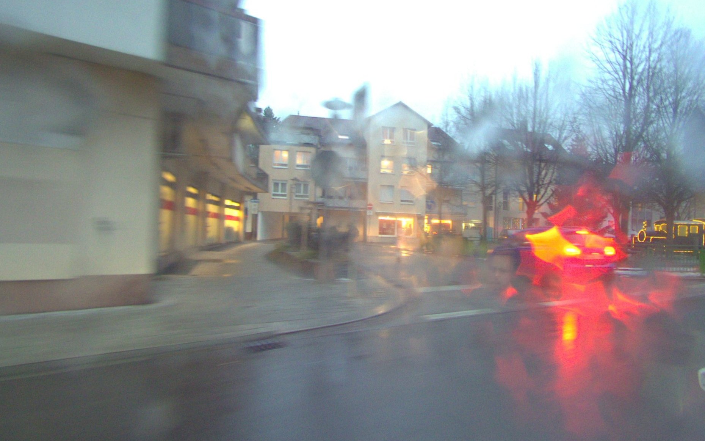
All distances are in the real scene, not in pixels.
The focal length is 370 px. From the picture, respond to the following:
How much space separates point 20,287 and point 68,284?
0.56m

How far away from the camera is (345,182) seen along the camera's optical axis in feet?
122

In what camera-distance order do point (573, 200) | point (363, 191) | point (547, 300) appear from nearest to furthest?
point (547, 300) → point (573, 200) → point (363, 191)

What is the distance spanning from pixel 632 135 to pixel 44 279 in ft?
70.2

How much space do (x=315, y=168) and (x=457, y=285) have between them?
4.32 metres

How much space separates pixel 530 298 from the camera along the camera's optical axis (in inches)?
299

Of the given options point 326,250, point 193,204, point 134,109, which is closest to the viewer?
point 134,109

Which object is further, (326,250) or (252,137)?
(252,137)

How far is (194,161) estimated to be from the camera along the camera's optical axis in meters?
15.1

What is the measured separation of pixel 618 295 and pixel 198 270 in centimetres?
991

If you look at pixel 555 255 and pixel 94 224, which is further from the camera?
pixel 555 255

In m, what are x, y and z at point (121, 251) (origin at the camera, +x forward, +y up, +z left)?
(6.05, -0.49, 3.73)

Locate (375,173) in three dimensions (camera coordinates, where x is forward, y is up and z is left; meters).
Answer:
(35.58, 4.28, -2.24)

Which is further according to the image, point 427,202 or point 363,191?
point 363,191

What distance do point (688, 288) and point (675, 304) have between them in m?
2.57

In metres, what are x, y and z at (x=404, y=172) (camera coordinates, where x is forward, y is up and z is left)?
(36.06, 4.48, -5.00)

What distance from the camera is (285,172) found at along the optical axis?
34771 millimetres

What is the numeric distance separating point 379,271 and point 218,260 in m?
5.26

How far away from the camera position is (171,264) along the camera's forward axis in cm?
1046

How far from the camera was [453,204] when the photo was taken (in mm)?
37728

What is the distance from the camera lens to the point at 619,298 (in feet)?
25.3

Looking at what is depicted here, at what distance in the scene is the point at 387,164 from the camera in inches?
1674

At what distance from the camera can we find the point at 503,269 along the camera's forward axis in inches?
447
